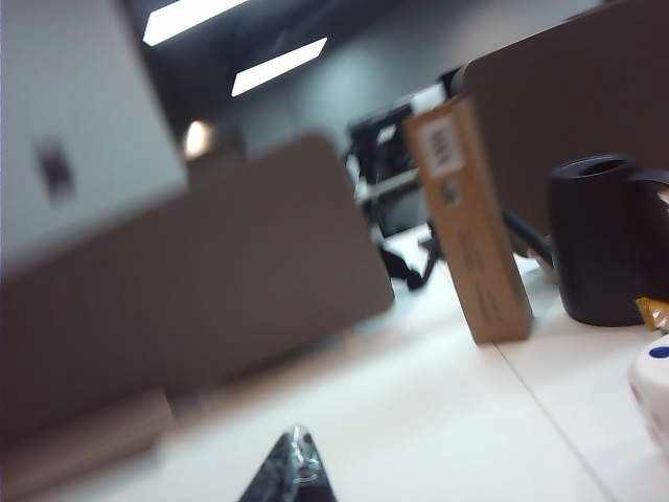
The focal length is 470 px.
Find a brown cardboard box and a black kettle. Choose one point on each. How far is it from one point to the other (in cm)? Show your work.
Brown cardboard box: pixel (444, 140), depth ≈ 54.6 cm
Black kettle: pixel (607, 250), depth ≈ 50.8 cm
Gap in the image plane ≈ 20.7 cm
Depth gap = 54.6 − 50.8 = 3.8 cm
Total distance = √(gap in the image plane² + depth gap²) = √(20.7² + 3.8²) = 21.0 cm
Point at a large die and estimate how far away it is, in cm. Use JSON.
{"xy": [649, 373], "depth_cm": 30.3}
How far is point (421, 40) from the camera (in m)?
4.194
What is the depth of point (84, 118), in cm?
185.2
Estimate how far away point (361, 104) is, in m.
4.412
